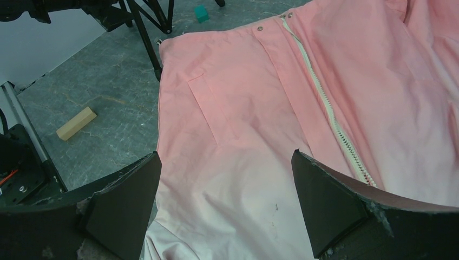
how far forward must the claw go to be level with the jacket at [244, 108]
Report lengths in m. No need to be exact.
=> 0.19 meters
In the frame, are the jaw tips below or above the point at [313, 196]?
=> Above
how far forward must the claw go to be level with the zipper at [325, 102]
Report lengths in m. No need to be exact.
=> 0.16 meters
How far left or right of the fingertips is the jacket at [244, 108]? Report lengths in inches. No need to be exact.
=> Right 1 inch
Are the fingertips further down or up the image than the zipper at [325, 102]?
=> Down
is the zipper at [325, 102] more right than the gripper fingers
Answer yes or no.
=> Yes
